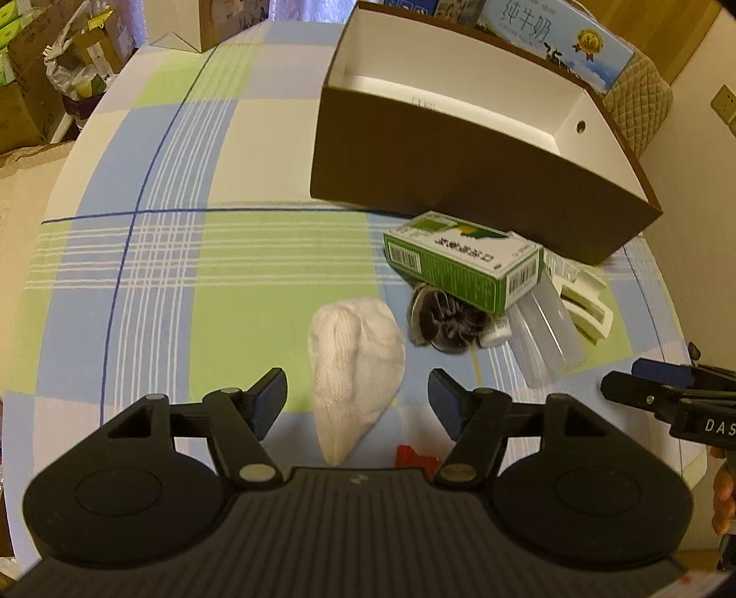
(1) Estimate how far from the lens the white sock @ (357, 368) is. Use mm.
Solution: Approx. 183 mm.
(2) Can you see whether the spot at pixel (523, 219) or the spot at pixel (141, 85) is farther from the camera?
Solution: The spot at pixel (141, 85).
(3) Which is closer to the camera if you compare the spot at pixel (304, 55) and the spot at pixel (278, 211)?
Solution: The spot at pixel (278, 211).
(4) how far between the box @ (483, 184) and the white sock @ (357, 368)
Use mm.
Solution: Approx. 184 mm.
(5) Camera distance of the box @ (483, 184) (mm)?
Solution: Approx. 261 mm.
